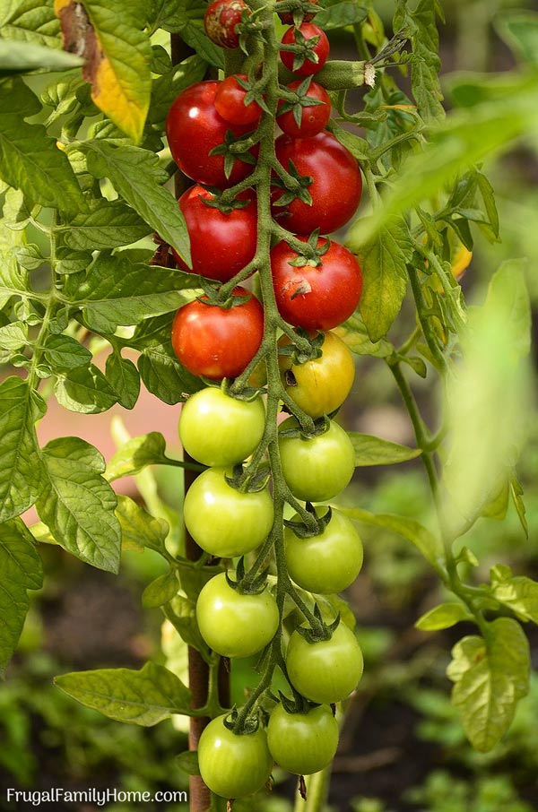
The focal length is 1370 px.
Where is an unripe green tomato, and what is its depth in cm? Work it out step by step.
Position in the image: (325, 555)
Edge pixels: (295, 582), (354, 528)
Apparent span = sqrt((354 - 295)^2 + (582 - 528)^2) = 80 px
Actual span: about 2.5 cm
Depth = focal length * actual span / apparent span = 1370 * 2.5 / 80 = 42.8 cm
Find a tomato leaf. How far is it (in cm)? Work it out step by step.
Position in the image: (129, 693)
Edge pixels: (56, 684), (188, 700)
Apparent span = sqrt((188 - 56)^2 + (700 - 684)^2) = 133 px
Actual span: about 5.0 cm
Depth = focal length * actual span / apparent span = 1370 * 5.0 / 133 = 51.5 cm
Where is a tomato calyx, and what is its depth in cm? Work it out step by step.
Position in the image: (311, 526)
Edge pixels: (290, 529), (332, 515)
Apparent span = sqrt((332 - 290)^2 + (529 - 515)^2) = 44 px
Actual span: about 1.4 cm
Depth = focal length * actual span / apparent span = 1370 * 1.4 / 44 = 43.6 cm
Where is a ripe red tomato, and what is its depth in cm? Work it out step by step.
Position in the image: (203, 136)
Edge pixels: (186, 89), (220, 188)
Apparent span = sqrt((220 - 186)^2 + (188 - 89)^2) = 105 px
Actual span: about 3.3 cm
Depth = focal length * actual span / apparent span = 1370 * 3.3 / 105 = 43.1 cm
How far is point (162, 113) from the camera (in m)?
0.45
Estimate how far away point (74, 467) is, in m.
0.44
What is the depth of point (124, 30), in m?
0.38
